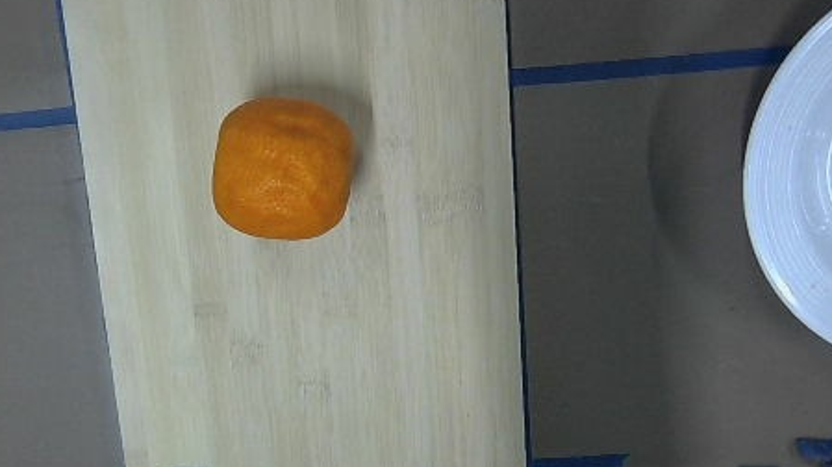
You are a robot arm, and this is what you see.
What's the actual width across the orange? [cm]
Approximately 6.9 cm.
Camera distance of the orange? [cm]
Approximately 41.9 cm.
